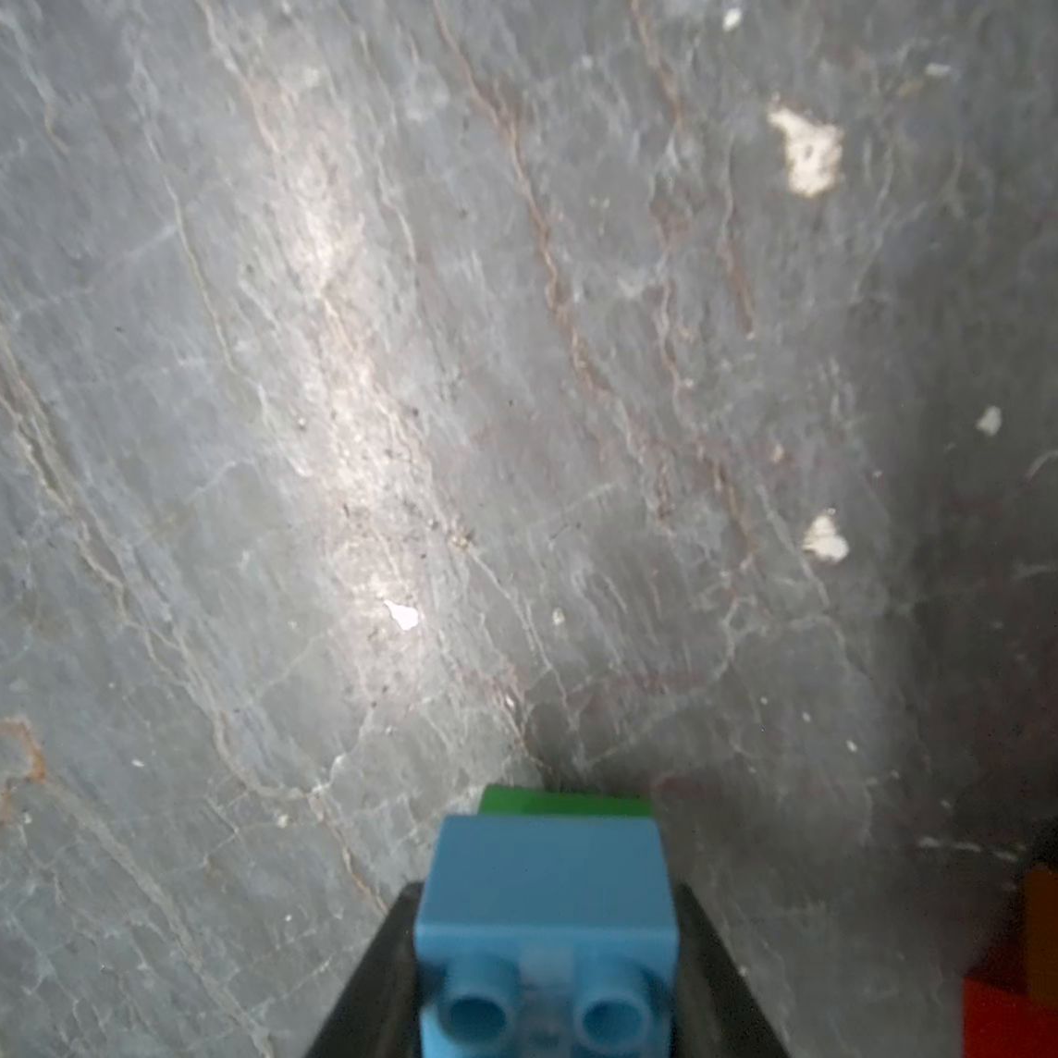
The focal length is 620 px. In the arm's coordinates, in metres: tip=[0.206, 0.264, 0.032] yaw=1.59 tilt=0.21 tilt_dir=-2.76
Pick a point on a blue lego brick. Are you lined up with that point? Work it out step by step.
Blue lego brick: pixel (547, 938)
Going straight down, the gripper lands at: (559, 911)
Gap right in the picture ≈ 0.000 m
Gap up in the picture ≈ 0.014 m (measured parallel to the ground, though from here the point appears below the landing spot)
Picture right, in the arm's axes = (cos(yaw), sin(yaw)) = (cos(1.59), sin(1.59)) = (-0.019, 1.000)
Picture up, in the arm's axes = (-sin(yaw), cos(yaw)) = (-1.000, -0.019)
Move = gap right * picture right + gap up * picture up = 0.000 * (-0.019, 1.000) + 0.014 * (-1.000, -0.019) = (-0.014, 0.000) m
Target = tip + move = (0.206, 0.264) + (-0.014, 0.000) = (0.192, 0.264) m
Distance to move = sqrt((-0.014)^2 + 0.000^2) = 0.014 m
Lined up (within 0.02 m)? 0.014 < 0.02, so yes
